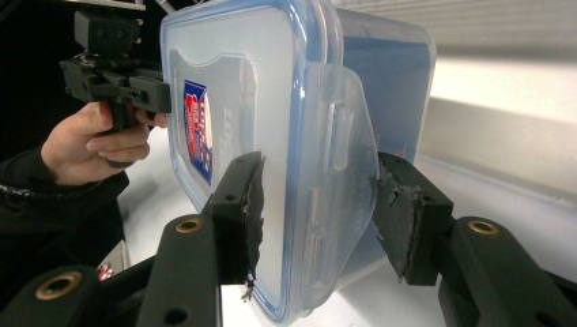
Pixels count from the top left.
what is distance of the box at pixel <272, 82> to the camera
92 mm, roughly.
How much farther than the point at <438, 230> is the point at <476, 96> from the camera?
117 mm behind.
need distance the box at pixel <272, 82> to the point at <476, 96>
Close to 160 mm.
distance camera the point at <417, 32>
It's 109 mm away.
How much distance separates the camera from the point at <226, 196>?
About 75 mm from the camera.
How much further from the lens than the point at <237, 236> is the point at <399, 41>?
Close to 26 mm.
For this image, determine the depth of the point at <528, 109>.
Roughly 164 mm from the viewpoint.
